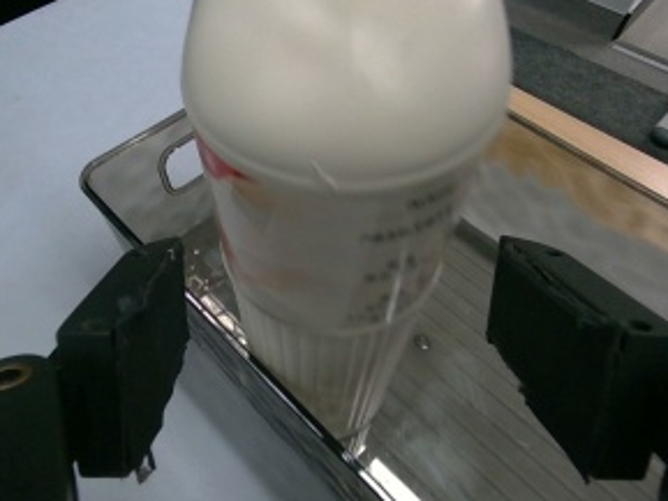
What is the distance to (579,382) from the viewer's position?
0.079m

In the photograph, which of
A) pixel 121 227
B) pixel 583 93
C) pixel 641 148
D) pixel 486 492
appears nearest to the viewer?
pixel 121 227

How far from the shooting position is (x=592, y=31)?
1.465 m

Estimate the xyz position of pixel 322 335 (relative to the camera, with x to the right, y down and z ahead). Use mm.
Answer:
(-3, 21, 125)

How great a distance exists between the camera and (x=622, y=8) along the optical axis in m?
1.413

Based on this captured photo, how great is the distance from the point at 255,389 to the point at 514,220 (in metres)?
0.152

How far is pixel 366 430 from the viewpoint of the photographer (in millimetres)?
218

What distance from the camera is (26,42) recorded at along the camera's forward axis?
0.353m

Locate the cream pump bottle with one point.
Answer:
[343, 162]

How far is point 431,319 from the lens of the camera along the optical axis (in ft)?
0.809

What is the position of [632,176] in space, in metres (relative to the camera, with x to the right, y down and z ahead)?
(0.190, -0.047, 0.335)

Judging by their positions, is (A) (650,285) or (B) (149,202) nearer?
(B) (149,202)

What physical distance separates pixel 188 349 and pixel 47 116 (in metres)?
0.198

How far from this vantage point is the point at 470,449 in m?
0.215

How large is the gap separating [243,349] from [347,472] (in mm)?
47

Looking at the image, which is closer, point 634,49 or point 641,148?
point 641,148

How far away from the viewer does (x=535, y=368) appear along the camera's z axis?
0.293 feet

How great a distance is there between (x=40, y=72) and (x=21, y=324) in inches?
7.86
